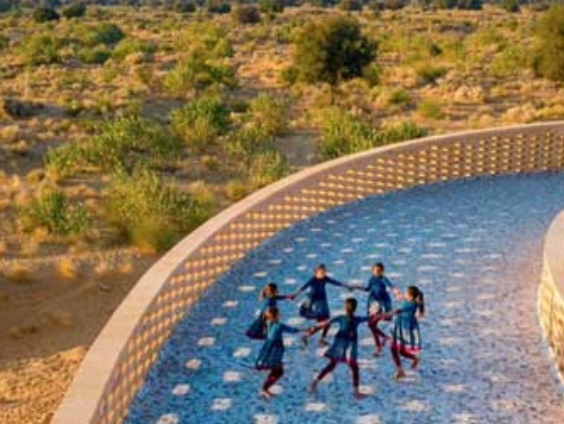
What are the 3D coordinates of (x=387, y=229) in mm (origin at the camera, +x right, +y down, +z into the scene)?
(1635, 282, 14292)

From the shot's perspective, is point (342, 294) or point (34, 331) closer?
point (342, 294)

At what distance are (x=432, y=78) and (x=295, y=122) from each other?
12877mm

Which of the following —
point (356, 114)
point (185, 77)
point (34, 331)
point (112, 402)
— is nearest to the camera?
point (112, 402)

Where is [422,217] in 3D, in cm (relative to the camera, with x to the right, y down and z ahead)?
(230, 10, 1507)

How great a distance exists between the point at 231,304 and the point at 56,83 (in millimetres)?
31774

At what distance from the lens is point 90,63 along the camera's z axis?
49.1 metres

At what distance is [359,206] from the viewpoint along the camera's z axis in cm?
1589

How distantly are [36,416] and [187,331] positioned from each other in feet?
12.9

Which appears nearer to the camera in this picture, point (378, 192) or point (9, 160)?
point (378, 192)

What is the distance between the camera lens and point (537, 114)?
1256 inches

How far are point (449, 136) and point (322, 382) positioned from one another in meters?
9.96

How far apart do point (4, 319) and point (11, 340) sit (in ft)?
2.78

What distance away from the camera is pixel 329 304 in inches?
424

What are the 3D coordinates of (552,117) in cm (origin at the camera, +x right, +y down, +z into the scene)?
(914, -316, 3137)

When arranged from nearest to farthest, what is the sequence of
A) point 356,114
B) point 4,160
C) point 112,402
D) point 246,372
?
point 112,402 < point 246,372 < point 4,160 < point 356,114

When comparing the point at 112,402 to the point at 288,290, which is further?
the point at 288,290

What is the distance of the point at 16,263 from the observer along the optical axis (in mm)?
18401

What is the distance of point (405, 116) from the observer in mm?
34118

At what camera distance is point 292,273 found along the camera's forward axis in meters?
12.0

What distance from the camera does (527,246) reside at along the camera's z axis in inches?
526

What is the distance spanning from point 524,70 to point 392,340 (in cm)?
3901

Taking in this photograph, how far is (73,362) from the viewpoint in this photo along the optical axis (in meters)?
14.5
